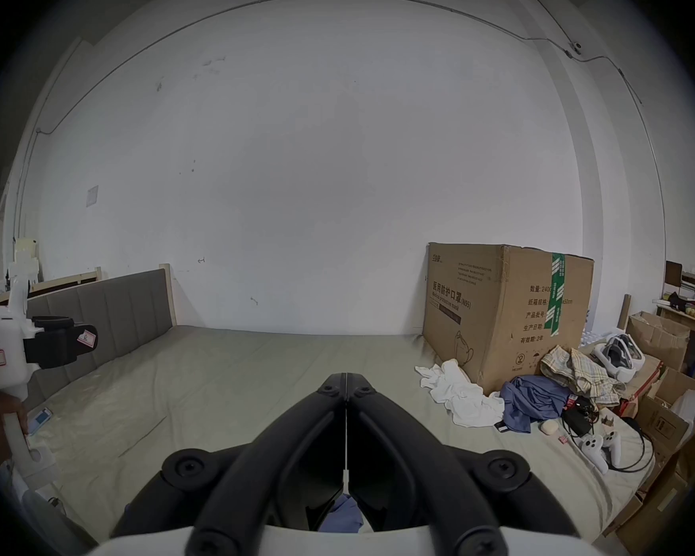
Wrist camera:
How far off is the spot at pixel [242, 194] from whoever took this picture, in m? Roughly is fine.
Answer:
Around 1.09 meters
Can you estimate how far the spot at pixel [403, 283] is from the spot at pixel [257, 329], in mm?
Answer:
Around 854 millimeters
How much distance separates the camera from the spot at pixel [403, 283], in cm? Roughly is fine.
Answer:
Around 117 centimeters
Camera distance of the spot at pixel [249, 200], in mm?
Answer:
Around 1094 millimeters
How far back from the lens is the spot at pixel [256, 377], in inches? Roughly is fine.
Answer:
Around 28 inches
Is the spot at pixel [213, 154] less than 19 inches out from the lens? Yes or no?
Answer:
No
